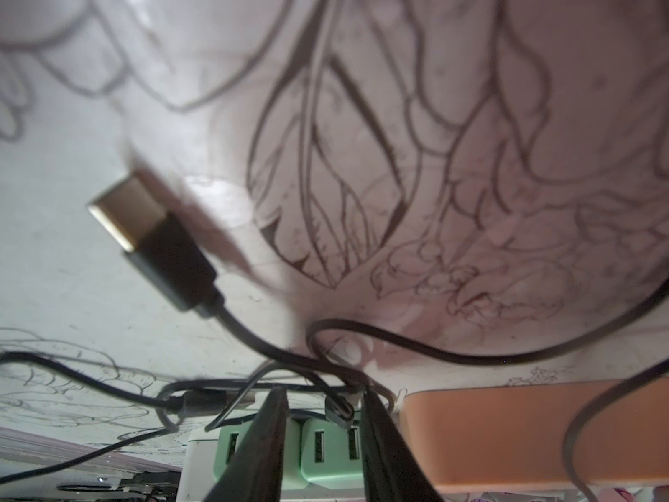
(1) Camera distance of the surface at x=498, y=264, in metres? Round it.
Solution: 0.06 m or so.
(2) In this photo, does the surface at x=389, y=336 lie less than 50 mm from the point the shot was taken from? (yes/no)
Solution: no
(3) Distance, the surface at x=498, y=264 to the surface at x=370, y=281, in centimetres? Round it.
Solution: It's about 3 cm.
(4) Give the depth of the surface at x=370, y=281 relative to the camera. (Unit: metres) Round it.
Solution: Estimated at 0.07 m.
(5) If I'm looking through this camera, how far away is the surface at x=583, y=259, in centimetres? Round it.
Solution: Depth: 7 cm.
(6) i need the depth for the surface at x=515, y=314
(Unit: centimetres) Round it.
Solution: Approximately 8 cm.
